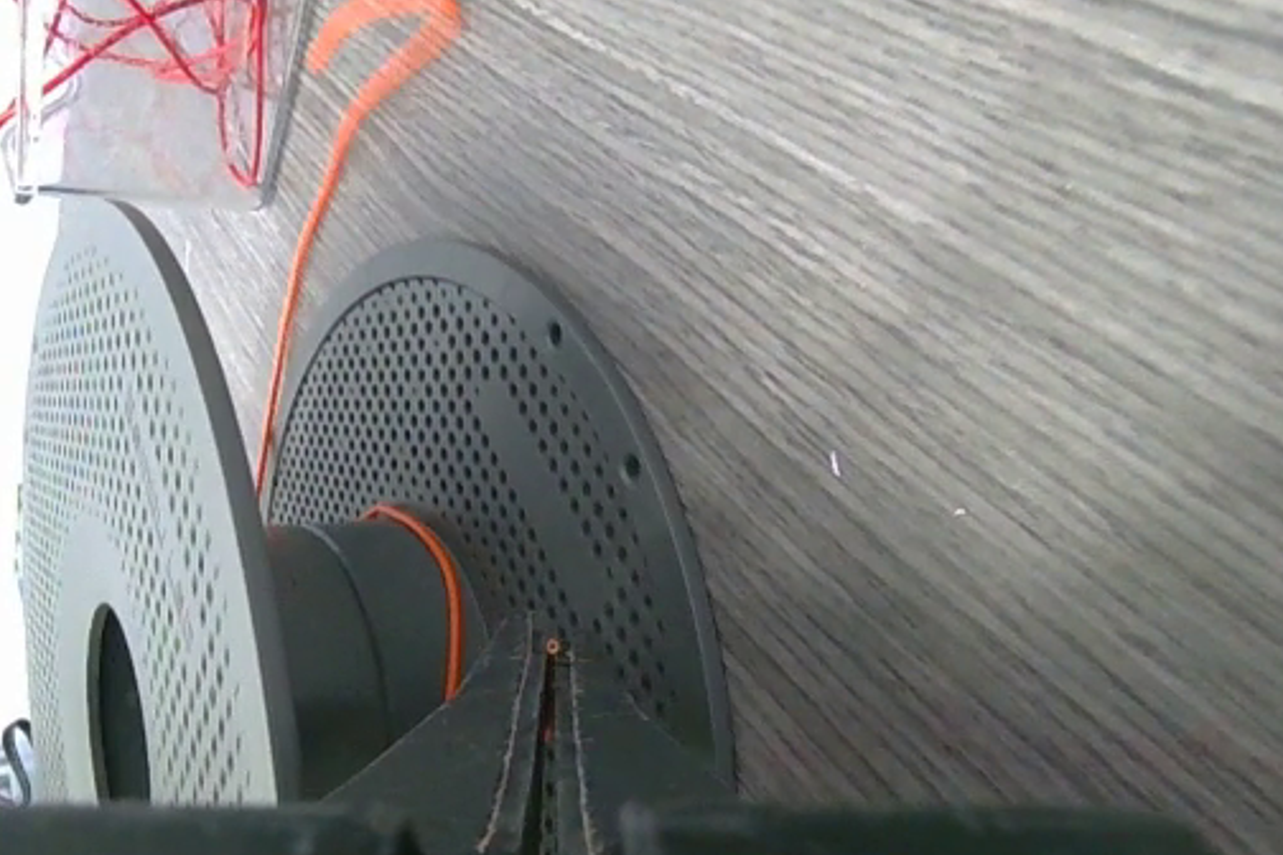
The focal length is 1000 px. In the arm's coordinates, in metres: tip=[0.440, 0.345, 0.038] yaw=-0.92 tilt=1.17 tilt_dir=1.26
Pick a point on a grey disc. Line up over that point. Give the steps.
Grey disc: pixel (141, 528)
Where the gripper would land: (547, 646)
Gap right in the image ≈ -0.018 m
Gap up in the image ≈ 0.018 m
Image right, in the arm's axes = (cos(yaw), sin(yaw)) = (cos(-0.92), sin(-0.92)) = (0.606, -0.796)
Image up, in the arm's axes = (-sin(yaw), cos(yaw)) = (0.796, 0.606)
Move = gap right × image right + gap up × image up = -0.018 × (0.606, -0.796) + 0.018 × (0.796, 0.606) = (0.003, 0.025) m
Goal = tip + move = (0.440, 0.345) + (0.003, 0.025) = (0.443, 0.370) m
Length of the move = √(0.003² + 0.025²) = 0.025 m
Lined up to begin with (within 0.02 m)? 0.025 ≥ 0.02, so no
